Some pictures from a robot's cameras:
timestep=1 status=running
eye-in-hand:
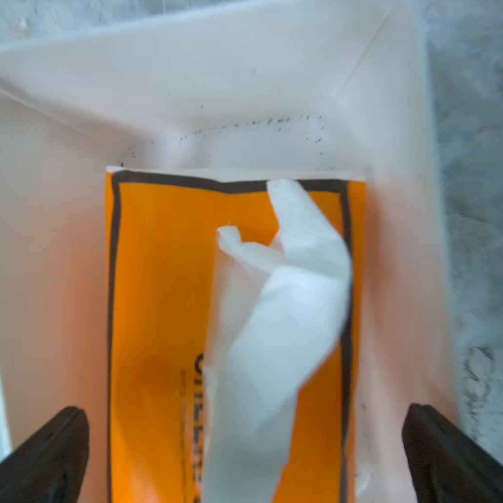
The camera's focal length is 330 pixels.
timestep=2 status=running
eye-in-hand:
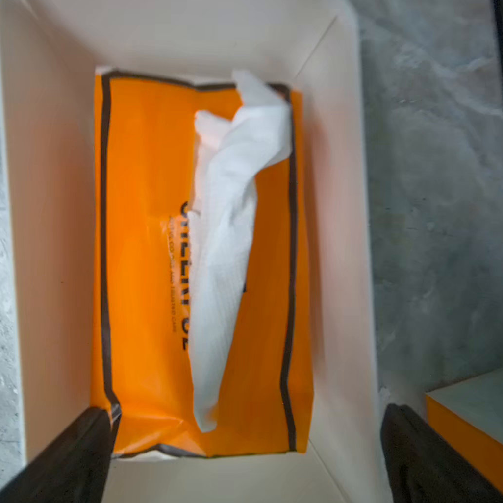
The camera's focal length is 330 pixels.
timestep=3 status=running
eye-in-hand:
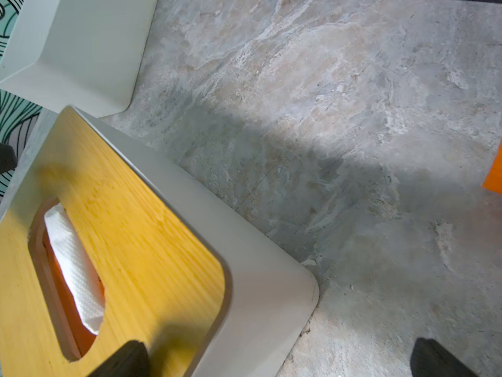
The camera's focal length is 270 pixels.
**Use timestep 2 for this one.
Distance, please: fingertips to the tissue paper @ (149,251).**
3.2 in

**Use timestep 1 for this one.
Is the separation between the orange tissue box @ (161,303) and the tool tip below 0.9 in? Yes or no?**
no

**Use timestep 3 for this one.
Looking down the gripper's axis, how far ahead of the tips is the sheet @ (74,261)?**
1.9 in

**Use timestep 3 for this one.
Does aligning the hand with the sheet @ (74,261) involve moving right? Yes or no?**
no

